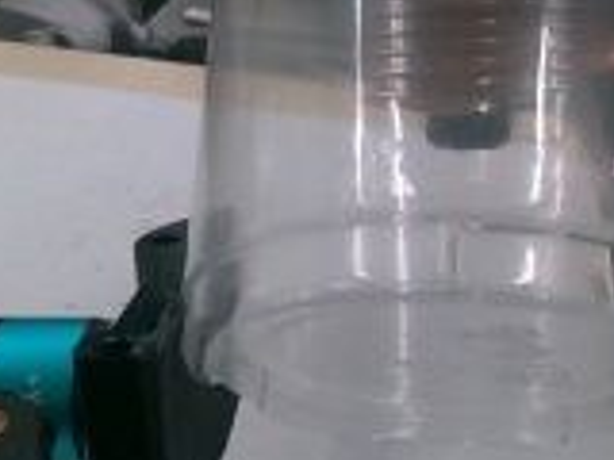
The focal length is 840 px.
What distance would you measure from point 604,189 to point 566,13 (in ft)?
0.057

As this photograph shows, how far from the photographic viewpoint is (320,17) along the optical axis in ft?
0.272

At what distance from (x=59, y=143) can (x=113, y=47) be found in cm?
156.5

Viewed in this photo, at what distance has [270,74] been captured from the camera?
85mm

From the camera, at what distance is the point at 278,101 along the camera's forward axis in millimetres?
84

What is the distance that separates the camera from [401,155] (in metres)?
0.078

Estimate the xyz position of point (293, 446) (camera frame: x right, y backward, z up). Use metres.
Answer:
(-0.004, -0.268, -0.071)

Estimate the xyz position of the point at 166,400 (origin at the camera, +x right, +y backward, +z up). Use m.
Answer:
(-0.014, -0.082, -0.017)

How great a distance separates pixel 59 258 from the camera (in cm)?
35.6

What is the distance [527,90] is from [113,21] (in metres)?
1.987

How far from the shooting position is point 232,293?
0.083 meters

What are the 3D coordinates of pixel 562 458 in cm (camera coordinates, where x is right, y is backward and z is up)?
(8.6, -27.3, -7.7)

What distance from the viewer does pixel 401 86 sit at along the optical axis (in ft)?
0.260

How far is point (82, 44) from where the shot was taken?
190.5cm

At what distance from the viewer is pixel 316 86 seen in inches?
3.23

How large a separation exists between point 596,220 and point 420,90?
0.80 inches
